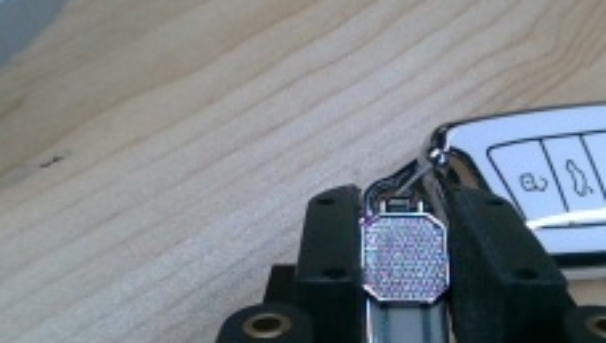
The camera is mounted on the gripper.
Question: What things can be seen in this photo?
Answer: There is a white car key fob with silver edges, a shiny metal piece attached to it, black gripper jaws and a wooden surface.

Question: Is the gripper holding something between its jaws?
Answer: Yes, it has a shiny metal piece between its jaws.

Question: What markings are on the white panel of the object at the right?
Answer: It has dark line icons, including a padlock and a car, with dark lines separating the buttons.

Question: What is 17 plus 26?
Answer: It is 43.

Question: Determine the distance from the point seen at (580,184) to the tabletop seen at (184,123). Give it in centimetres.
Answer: 9.6 centimetres

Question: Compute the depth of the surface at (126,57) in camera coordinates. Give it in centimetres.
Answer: 16.1 centimetres

